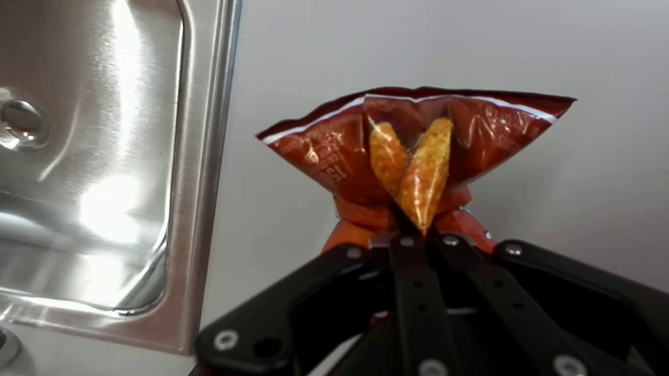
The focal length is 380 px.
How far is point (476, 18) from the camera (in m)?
0.25
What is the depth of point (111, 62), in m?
0.38
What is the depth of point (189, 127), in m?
0.29
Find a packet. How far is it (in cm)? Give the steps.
Location: (393, 144)
Edge pixels: (415, 88), (416, 227)
Apparent span = √((416 - 415)² + (227 - 88)²) = 139 px
Real span ≈ 5.4 cm
Depth = focal length · real span / apparent span = 380 · 5.4 / 139 = 14.8 cm
